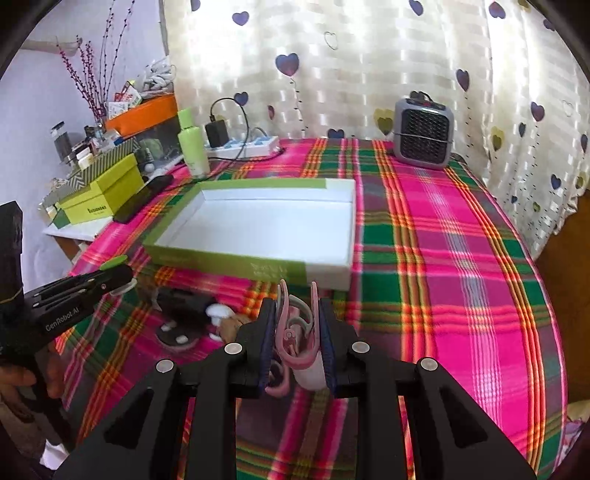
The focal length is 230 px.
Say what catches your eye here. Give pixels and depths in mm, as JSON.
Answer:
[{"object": "small grey heater", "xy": [424, 133], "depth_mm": 321}, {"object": "black disc", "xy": [177, 334], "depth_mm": 163}, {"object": "pink clip", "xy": [295, 334], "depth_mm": 113}]

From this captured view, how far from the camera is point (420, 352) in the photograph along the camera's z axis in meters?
0.144

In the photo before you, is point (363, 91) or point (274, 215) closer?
point (274, 215)

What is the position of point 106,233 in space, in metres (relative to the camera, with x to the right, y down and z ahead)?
(-0.382, -0.028, 0.345)

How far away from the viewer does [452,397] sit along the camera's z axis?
46 millimetres

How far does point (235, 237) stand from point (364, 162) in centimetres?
28.3

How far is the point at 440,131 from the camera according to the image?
0.994ft

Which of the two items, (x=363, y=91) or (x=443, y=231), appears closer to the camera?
(x=443, y=231)

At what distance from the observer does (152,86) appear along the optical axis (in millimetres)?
418

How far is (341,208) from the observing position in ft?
0.949

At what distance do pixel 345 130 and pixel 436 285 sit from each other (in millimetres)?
480

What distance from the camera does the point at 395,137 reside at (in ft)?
1.193

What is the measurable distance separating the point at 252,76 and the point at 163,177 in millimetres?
357

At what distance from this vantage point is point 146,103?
16.71 inches

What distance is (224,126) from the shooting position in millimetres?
496

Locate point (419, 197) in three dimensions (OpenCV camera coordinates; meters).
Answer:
(0.187, -0.074, 0.295)

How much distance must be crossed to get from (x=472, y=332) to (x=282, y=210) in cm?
26.6

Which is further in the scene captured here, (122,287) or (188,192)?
(188,192)
